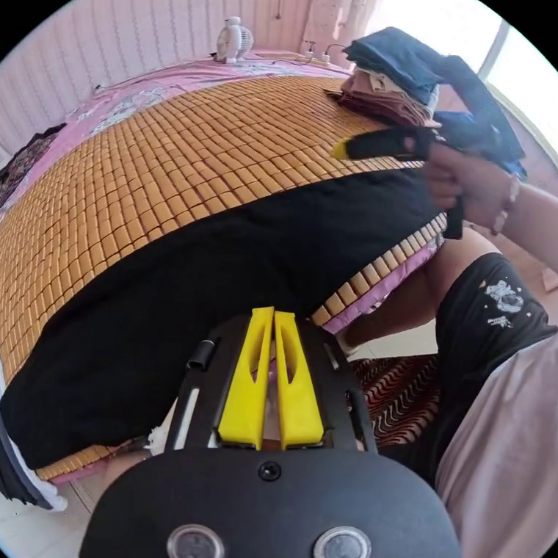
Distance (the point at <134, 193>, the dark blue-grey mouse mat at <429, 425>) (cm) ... not in view
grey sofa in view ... no
the bamboo mat at <172, 162> depth (from camera) (cm) ... 33.2
range the black pants at <216, 272> to the point at <205, 383> (cm) ... 18.2
